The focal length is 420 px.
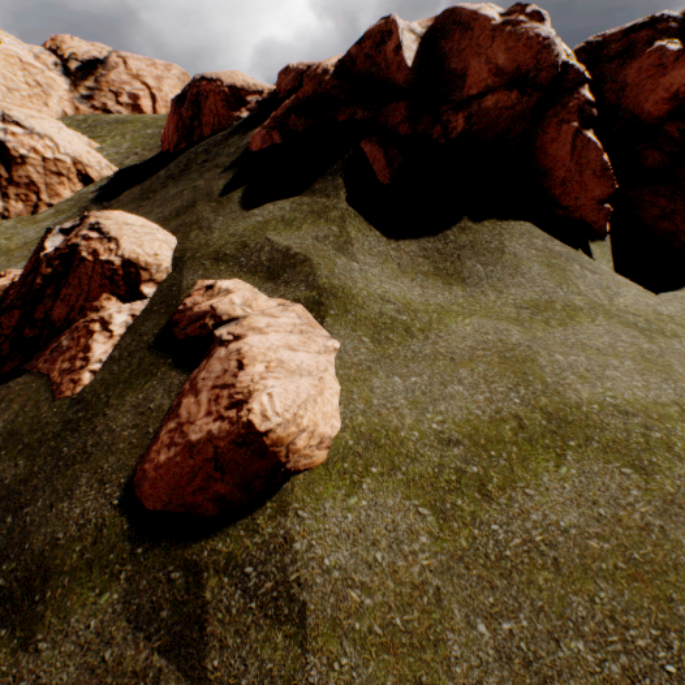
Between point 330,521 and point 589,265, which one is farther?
point 589,265

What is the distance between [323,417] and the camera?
19.4 feet

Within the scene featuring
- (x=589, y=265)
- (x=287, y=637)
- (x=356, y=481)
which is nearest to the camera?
(x=287, y=637)

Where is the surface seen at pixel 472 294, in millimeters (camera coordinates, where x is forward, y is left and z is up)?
(9234, -2926, 1083)

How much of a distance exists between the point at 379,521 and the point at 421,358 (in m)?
3.00

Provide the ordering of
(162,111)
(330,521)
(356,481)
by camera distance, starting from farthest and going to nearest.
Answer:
(162,111) > (356,481) > (330,521)

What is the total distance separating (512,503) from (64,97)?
5500 centimetres

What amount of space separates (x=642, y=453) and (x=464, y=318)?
3607 millimetres

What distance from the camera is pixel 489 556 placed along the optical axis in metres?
5.10

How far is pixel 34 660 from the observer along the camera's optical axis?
4876mm

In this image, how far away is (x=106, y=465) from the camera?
641cm

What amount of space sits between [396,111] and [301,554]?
11202mm

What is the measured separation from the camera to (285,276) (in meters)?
8.88

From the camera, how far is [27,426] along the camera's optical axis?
7982 millimetres

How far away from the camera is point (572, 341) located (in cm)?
795

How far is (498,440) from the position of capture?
609cm

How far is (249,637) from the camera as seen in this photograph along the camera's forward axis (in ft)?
14.6

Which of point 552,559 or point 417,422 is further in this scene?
point 417,422

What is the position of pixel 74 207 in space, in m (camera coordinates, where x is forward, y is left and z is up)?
(19.64, 12.49, 6.35)

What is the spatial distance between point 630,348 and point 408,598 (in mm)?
6552

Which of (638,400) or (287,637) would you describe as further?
(638,400)

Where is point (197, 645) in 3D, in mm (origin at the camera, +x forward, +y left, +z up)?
(4489, 1481, -3097)

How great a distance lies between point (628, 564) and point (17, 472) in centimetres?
901
